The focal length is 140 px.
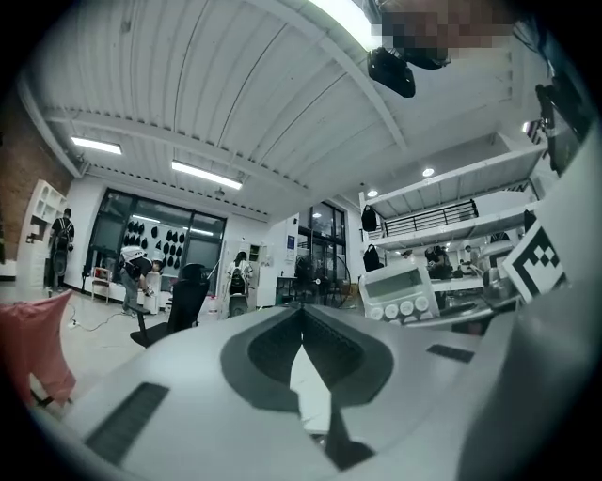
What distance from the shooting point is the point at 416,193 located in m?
1.10

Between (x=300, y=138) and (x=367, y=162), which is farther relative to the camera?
(x=367, y=162)

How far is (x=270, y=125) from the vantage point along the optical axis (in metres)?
1.51

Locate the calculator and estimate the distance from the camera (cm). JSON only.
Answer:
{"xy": [400, 289], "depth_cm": 15.3}

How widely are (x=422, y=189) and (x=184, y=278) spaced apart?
2.14 metres

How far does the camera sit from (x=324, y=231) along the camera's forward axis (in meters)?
6.59

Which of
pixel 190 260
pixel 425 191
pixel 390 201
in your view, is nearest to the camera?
pixel 425 191

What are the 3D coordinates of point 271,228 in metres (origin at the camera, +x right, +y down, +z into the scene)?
(-0.928, -0.296, 4.408)

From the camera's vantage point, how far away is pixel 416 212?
1.46 metres

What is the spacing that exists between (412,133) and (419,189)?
3.733 feet

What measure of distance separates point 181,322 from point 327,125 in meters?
2.56

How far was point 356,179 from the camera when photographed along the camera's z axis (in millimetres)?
2145

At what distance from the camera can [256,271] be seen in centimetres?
337.5

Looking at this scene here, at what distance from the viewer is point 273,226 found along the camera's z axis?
175.73 inches

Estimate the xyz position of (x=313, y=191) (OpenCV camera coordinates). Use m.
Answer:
(0.268, -0.971, 2.825)

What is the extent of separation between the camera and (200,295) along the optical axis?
1081 mm

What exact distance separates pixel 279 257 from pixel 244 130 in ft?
11.48

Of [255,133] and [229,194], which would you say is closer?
[255,133]
